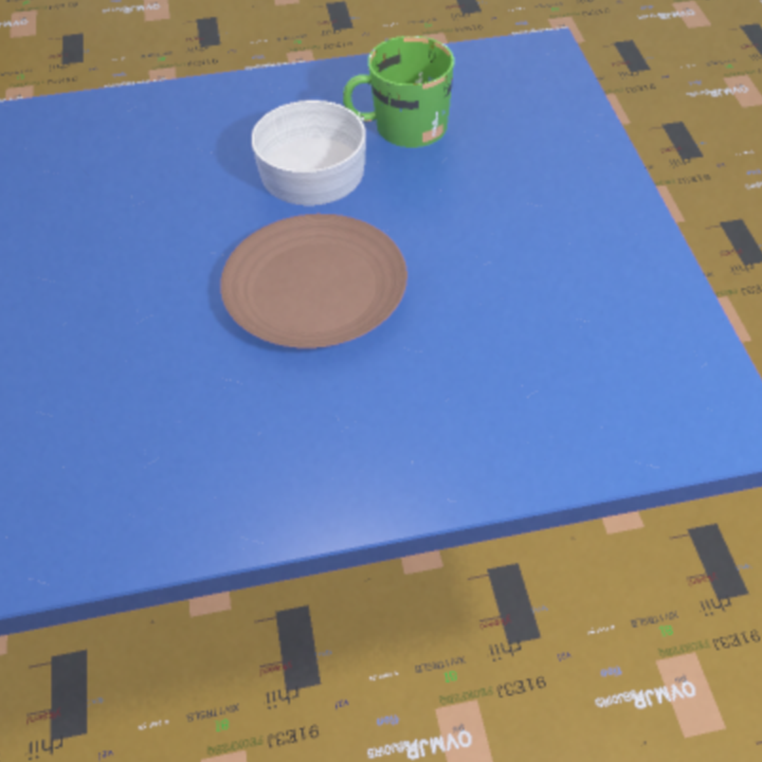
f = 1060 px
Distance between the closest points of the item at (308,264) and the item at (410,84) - 5.6 inches
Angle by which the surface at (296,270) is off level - 0°
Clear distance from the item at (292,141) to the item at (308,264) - 1.2 inches
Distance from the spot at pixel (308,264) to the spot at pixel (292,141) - 7.9 inches
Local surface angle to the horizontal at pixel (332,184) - 85°
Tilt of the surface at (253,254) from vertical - 65°
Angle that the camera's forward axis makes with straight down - 39°
